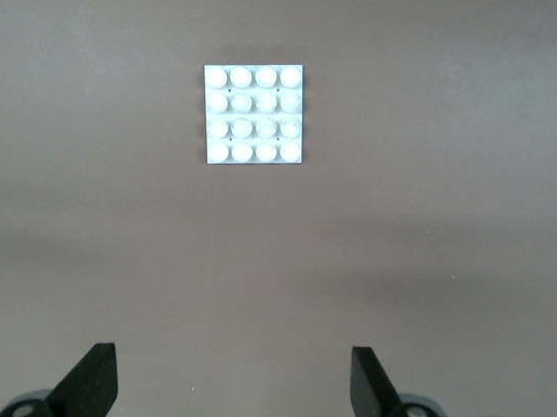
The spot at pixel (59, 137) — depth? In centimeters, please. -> 53.1 cm
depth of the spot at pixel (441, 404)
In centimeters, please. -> 62.8 cm
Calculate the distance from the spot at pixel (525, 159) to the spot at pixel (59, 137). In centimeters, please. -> 64.1 cm
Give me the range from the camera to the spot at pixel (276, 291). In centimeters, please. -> 58.4 cm
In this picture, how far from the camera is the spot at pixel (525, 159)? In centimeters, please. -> 55.9 cm
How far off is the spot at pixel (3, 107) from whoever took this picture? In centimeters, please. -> 52.1 cm
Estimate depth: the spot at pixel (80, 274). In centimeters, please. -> 56.9 cm
